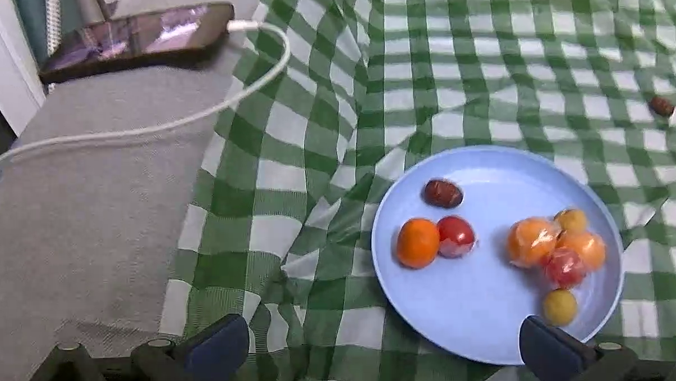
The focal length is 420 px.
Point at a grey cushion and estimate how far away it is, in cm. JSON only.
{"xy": [74, 202], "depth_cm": 17.5}
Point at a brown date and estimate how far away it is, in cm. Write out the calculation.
Pixel: (443, 193)
Endpoints: (423, 188), (462, 198)
Apparent span = √((462 - 423)² + (198 - 188)²) = 40 px
True span ≈ 3.3 cm
Depth = focal length · true span / apparent span = 420 · 3.3 / 40 = 34.6 cm
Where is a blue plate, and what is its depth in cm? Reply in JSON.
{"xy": [488, 320], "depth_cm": 28.7}
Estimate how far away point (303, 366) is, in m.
0.262
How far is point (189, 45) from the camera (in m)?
0.244
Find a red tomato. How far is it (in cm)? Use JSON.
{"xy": [455, 236], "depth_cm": 30.7}
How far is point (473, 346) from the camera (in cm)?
27.1
